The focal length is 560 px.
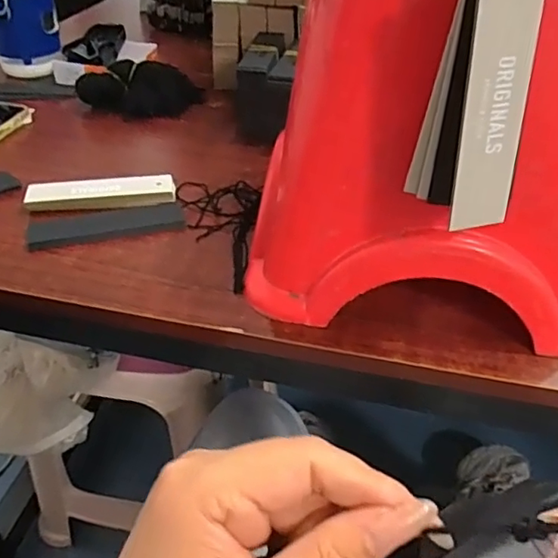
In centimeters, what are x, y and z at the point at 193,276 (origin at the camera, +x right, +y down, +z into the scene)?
(-6.5, -0.2, 43.2)

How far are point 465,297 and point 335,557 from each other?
0.293 m

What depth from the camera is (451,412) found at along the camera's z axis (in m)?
1.138

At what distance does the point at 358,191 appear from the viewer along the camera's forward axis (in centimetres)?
34.0

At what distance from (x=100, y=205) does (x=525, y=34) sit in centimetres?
36.3

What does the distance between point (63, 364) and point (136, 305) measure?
14.36 inches

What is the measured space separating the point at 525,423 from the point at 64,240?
97.7 centimetres

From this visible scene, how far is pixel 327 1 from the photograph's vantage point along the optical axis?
0.321 metres

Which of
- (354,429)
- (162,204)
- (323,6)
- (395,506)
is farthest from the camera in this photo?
(354,429)

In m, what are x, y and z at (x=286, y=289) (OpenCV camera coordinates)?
(0.005, 0.007, 0.390)

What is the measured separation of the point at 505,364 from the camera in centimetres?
36.0

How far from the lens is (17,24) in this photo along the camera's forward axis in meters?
0.723

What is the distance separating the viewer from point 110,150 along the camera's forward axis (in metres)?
0.609

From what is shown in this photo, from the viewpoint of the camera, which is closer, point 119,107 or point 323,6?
point 323,6

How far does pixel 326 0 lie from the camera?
12.63 inches

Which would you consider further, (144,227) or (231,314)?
(144,227)

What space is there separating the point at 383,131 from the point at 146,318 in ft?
0.647

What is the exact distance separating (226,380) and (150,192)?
0.354 m

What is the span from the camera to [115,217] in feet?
1.599

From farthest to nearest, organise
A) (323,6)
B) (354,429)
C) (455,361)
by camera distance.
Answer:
(354,429) > (455,361) > (323,6)

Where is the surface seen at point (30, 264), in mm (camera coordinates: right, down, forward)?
(-191, -11, 433)

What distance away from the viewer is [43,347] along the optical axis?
0.698 m

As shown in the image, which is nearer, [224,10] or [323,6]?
[323,6]
